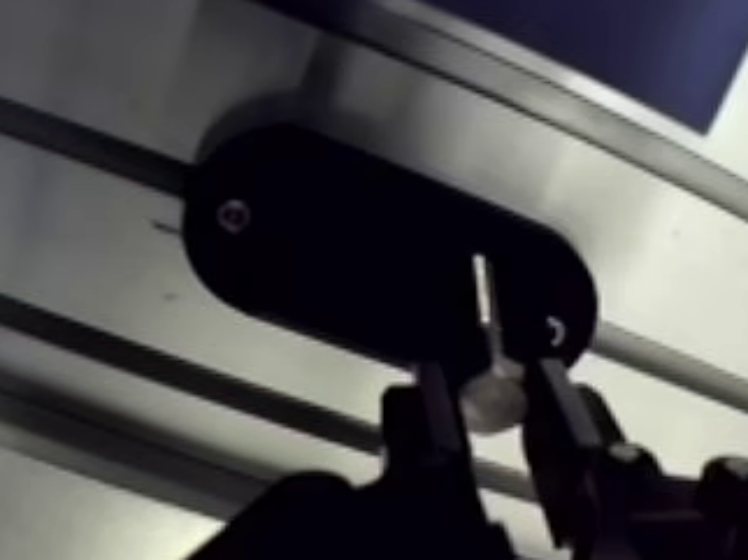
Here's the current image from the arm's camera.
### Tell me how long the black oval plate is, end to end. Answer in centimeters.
10.5

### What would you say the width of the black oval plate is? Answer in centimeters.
4.4

